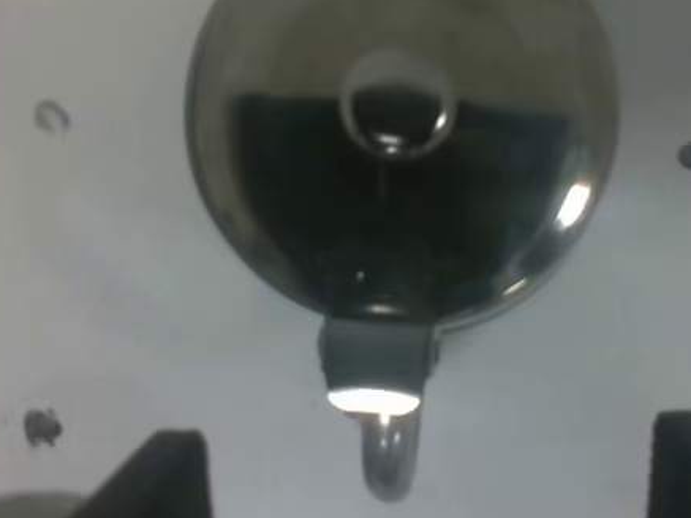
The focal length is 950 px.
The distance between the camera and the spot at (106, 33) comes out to 25 cm.
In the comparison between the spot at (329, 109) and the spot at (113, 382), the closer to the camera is the spot at (329, 109).
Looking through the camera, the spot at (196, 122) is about 16 cm away.
